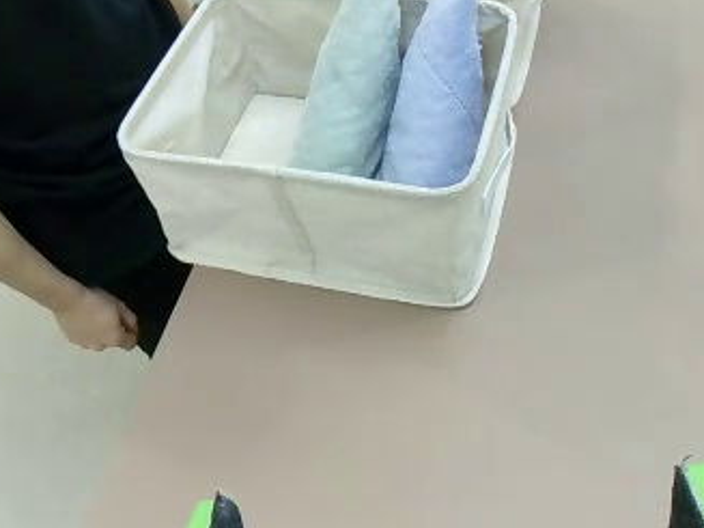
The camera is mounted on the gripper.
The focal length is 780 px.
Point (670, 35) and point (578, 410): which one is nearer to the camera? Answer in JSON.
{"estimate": "point (578, 410)"}

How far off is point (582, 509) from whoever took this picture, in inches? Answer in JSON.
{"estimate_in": 20.4}

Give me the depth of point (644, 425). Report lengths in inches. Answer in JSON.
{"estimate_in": 21.5}

